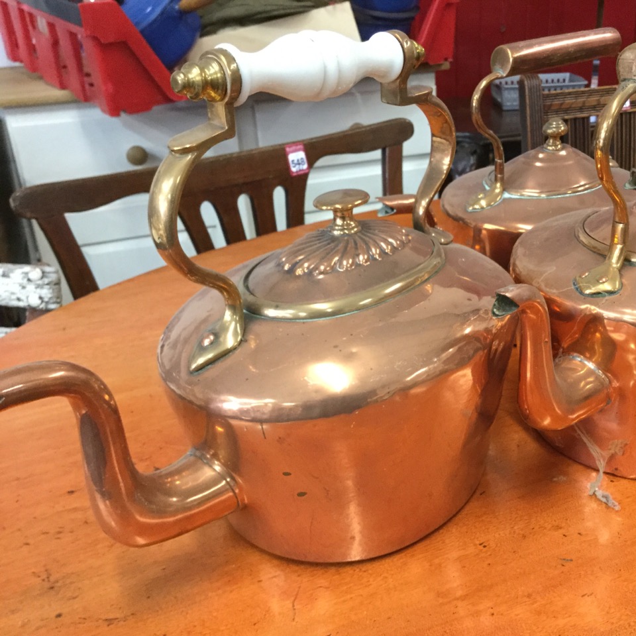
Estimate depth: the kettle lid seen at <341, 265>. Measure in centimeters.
52.0
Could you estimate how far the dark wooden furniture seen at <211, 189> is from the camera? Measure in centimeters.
105.8
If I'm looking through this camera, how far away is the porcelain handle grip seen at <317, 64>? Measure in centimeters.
49.2
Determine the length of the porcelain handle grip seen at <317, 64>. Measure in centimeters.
9.0
